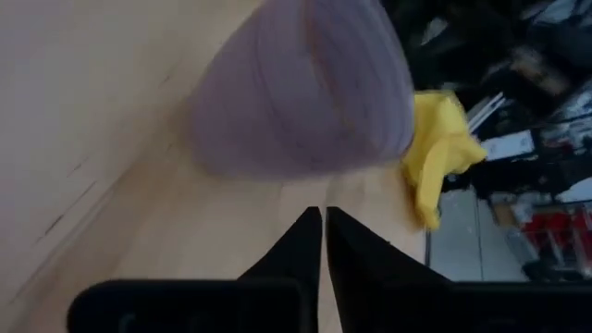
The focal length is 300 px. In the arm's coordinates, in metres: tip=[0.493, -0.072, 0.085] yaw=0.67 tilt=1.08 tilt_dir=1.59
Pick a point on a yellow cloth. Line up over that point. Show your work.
Yellow cloth: pixel (445, 151)
Spot straight below the gripper: (200, 249)
Offset right in the picture: about 0.279 m
Offset up in the picture: about 0.145 m
Picture right, in the arm's axes = (cos(yaw), sin(yaw)) = (cos(0.67), sin(0.67)) = (0.784, 0.621)
Picture up, in the arm's axes = (-sin(yaw), cos(yaw)) = (-0.621, 0.784)
Move = offset right * picture right + offset up * picture up = 0.279 * (0.784, 0.621) + 0.145 * (-0.621, 0.784) = (0.129, 0.287) m
New position = tip + move = (0.493, -0.072) + (0.129, 0.287) = (0.622, 0.215) m
Distance to move = sqrt(0.129^2 + 0.287^2) = 0.315 m
Already lined up (within 0.02 m)? 0.315 >= 0.02, so no
